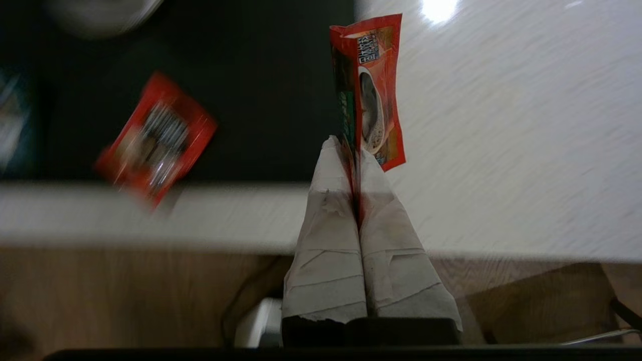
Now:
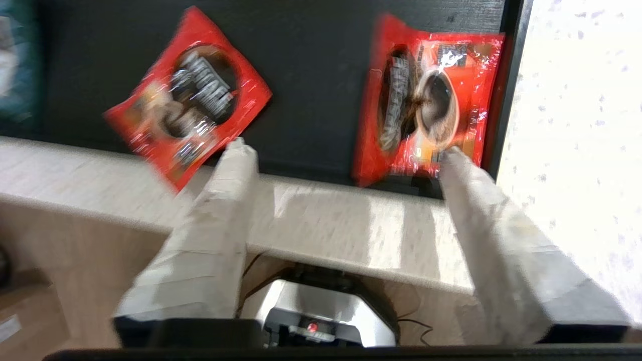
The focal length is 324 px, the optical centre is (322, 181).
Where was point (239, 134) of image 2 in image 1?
[196, 160]
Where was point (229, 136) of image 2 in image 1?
[188, 163]
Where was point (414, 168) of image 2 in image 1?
moved
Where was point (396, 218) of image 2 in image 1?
hidden
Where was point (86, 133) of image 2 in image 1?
[79, 174]
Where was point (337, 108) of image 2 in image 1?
[266, 130]
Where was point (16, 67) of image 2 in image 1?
[22, 131]
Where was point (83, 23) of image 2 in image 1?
[72, 91]
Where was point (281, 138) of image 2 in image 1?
[229, 157]
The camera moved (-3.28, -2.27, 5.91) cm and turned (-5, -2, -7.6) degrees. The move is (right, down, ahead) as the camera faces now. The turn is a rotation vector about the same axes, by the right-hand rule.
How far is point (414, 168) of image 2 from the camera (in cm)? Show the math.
In image 1: it moved, so can't triangulate
Estimated depth ≈ 15.6 cm
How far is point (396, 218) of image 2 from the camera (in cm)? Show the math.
In image 1: hidden, so can't triangulate
Estimated depth ≈ 16.7 cm
